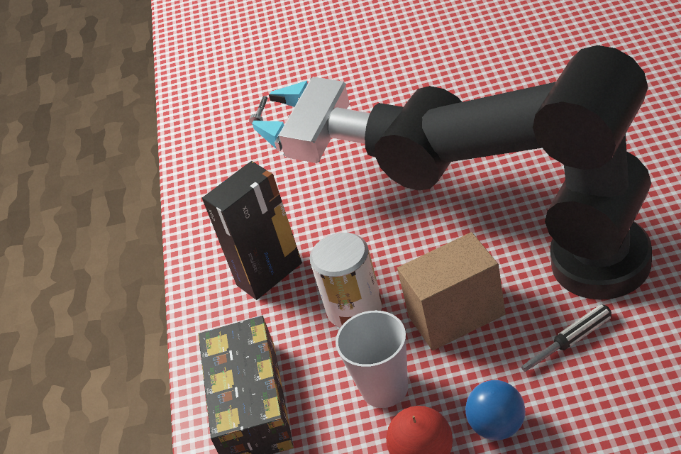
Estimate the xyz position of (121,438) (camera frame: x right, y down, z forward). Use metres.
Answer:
(-0.504, 0.486, 2.466)

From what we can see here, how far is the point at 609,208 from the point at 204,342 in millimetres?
514

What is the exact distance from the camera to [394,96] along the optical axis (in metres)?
1.697

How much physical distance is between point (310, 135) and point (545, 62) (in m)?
0.463

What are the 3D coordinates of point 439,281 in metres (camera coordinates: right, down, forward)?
(0.118, 0.065, 1.274)

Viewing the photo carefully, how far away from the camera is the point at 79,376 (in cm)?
262.6

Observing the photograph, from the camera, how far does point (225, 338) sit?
1.325 metres

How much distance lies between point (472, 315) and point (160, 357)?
57.08 inches

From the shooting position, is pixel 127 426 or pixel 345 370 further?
pixel 127 426

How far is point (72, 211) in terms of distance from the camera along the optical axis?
3078 mm

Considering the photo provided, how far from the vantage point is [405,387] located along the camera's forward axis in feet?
4.183

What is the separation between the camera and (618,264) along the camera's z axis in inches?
51.84

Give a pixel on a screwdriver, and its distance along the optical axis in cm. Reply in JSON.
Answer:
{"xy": [572, 334], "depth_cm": 127.6}

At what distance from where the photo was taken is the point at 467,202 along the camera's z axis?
4.909 feet

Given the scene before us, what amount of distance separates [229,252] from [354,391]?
25.3 centimetres

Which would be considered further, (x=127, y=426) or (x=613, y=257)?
(x=127, y=426)

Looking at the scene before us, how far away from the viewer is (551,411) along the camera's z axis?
4.034 feet

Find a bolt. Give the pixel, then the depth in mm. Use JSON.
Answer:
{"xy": [259, 111], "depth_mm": 1500}

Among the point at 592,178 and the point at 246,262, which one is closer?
the point at 592,178
